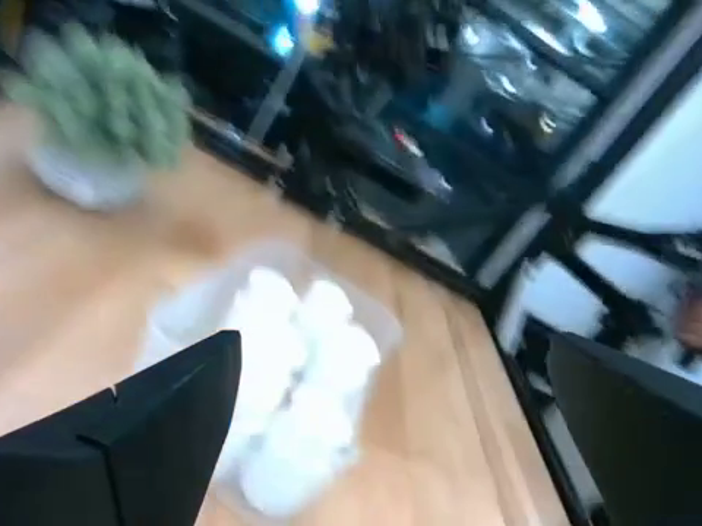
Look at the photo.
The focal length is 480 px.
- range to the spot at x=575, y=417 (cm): 9.4
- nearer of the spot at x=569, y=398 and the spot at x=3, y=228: spot at x=569, y=398
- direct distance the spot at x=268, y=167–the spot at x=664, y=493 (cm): 74.2
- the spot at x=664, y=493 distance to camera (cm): 7.2
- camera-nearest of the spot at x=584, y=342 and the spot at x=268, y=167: spot at x=584, y=342
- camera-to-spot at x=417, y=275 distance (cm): 77.8
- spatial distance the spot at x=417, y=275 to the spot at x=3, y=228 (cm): 56.9
